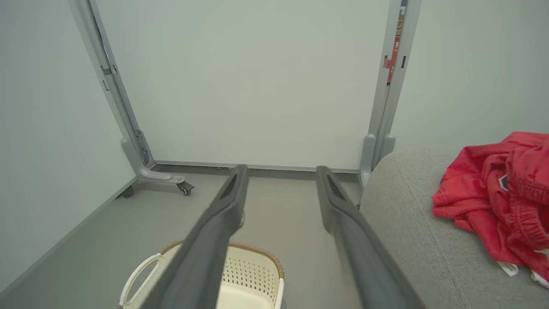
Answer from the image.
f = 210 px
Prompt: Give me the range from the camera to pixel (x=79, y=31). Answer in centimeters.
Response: I'd estimate 60.3 centimeters.

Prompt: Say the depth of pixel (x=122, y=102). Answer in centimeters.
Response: It's roughly 82.1 centimeters from the lens.

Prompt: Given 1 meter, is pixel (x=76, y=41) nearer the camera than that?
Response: Yep

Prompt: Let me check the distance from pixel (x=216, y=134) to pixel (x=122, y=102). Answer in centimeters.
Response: approx 39.0 centimeters

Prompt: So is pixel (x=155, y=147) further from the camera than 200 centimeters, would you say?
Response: Nope

